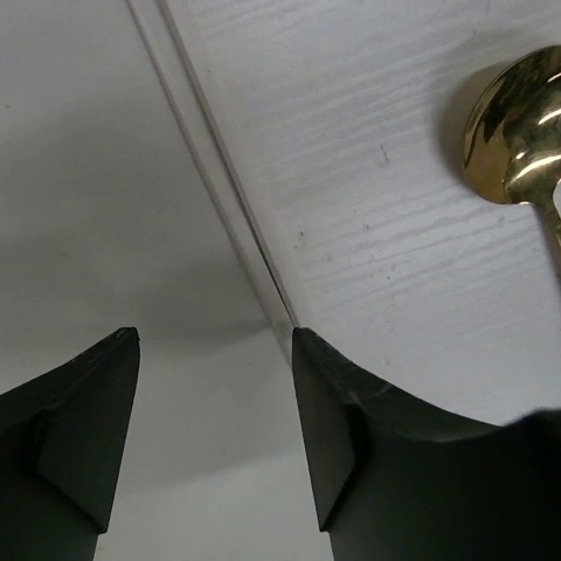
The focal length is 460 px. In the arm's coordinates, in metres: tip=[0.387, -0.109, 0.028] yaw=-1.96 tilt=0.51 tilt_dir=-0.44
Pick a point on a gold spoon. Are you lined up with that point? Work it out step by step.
Gold spoon: at (532, 122)
Where the gripper would land: (212, 320)
Offset right in the image ~ 0.089 m
Offset up in the image ~ 0.066 m
Image right, in the arm's axes = (cos(yaw), sin(yaw)) = (cos(-1.96), sin(-1.96)) = (-0.379, -0.925)
Image up, in the arm's axes = (-sin(yaw), cos(yaw)) = (0.925, -0.379)
Move = offset right * image right + offset up * image up = 0.089 * (-0.379, -0.925) + 0.066 * (0.925, -0.379) = (0.027, -0.107) m
New position = tip + move = (0.387, -0.109) + (0.027, -0.107) = (0.414, -0.216) m
Distance to move = sqrt(0.027**2 + (-0.107)**2) = 0.110 m
Lined up (within 0.02 m)? 0.110 >= 0.02, so no
